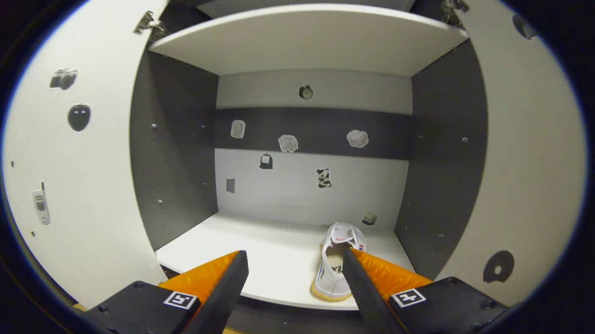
the spot at pixel (257, 261) z distance from camera = 12.8 in
camera-to-spot at pixel (425, 137) distance = 12.9 in
deeper object, the spot at pixel (223, 284) vs the spot at pixel (268, 204) = the spot at pixel (268, 204)
direct distance the spot at pixel (410, 253)–the spot at pixel (223, 284) = 14.6 in
distance from camera to the spot at pixel (299, 183) = 19.1 in
camera-to-spot at pixel (389, 229) distance = 18.0 in
